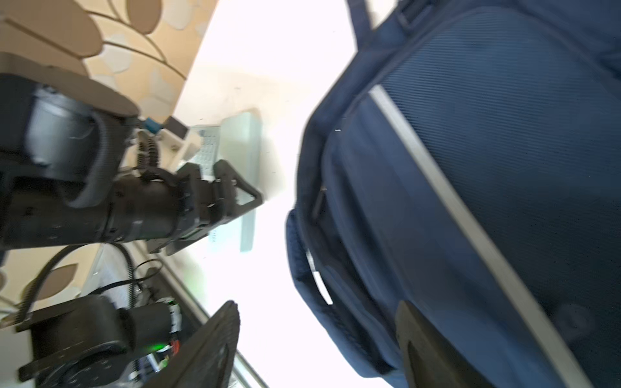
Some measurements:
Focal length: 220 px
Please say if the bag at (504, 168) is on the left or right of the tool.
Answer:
Right.
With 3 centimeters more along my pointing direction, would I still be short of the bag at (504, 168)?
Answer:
Yes.
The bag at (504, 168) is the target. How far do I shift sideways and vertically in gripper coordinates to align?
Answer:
Right: 12.2 centimeters, up: 3.6 centimeters.
